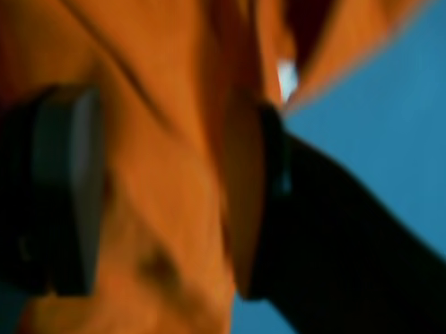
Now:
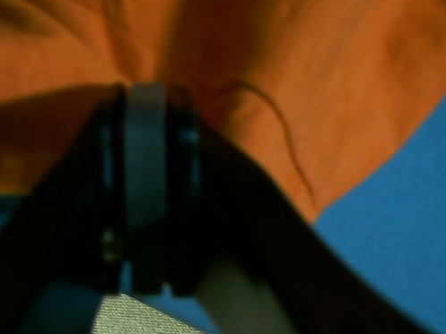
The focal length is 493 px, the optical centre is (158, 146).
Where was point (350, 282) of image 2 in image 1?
on the gripper
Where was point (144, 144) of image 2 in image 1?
moved
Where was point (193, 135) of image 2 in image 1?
on the gripper
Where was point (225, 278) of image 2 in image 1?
on the gripper
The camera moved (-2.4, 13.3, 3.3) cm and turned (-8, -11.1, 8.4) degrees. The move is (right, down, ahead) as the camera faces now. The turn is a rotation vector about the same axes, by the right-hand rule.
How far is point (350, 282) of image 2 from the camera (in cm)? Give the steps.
In image 1: it moves with the camera, so can't triangulate
Depth: about 6.4 cm
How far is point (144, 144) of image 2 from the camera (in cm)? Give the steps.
In image 1: it moved, so can't triangulate
Depth: about 9.3 cm
